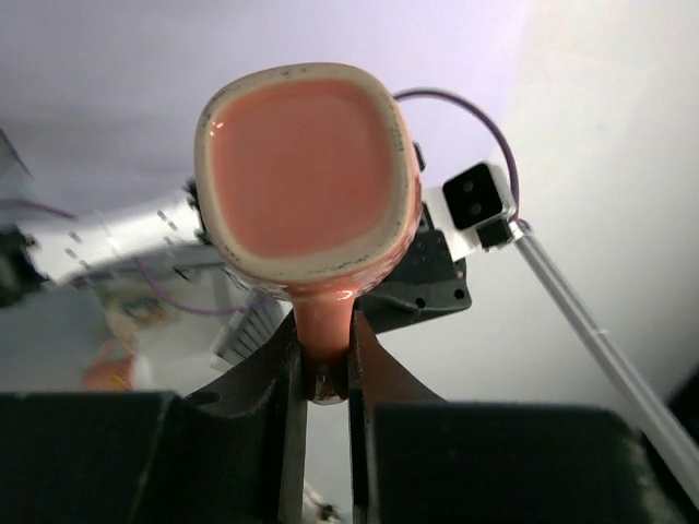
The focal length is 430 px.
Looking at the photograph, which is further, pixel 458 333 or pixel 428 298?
pixel 458 333

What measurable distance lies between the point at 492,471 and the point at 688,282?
1.749 metres

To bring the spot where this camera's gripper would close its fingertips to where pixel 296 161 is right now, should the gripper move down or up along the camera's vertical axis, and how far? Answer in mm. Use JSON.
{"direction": "up", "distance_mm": 40}

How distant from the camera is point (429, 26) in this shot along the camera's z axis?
718 millimetres

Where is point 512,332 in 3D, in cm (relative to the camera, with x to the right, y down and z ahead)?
(54.4, 22.3, 140.6)

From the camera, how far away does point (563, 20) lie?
0.776 m

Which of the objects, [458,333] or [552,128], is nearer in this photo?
[552,128]

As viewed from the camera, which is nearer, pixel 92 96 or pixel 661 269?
pixel 92 96

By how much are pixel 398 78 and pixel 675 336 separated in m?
1.543

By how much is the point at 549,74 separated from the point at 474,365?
978mm

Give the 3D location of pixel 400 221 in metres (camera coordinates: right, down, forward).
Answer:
(0.011, -0.009, 0.090)

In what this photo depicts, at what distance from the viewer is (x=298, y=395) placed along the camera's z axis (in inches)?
4.08

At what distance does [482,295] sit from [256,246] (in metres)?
1.241

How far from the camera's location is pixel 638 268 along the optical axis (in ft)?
4.233

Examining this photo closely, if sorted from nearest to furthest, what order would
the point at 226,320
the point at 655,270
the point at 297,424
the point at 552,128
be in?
the point at 297,424, the point at 552,128, the point at 226,320, the point at 655,270

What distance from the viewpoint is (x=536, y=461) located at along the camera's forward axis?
31 mm

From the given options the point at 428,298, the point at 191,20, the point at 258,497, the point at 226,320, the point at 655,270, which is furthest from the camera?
the point at 655,270

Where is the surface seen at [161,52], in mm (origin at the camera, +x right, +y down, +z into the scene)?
(-280, -318, 634)

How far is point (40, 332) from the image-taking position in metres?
0.713

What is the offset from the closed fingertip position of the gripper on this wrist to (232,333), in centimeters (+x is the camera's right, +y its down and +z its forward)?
(-20.4, 10.7, 62.5)

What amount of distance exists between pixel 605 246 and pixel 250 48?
107.0 cm

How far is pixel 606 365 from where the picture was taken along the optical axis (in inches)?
26.11

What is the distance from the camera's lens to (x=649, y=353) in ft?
5.354

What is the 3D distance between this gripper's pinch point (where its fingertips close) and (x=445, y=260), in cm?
16.6

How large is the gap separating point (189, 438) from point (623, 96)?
3.681 feet

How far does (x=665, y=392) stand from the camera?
188.6 cm

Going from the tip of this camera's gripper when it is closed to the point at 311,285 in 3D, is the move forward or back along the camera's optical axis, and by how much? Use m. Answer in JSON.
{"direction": "back", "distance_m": 0.055}
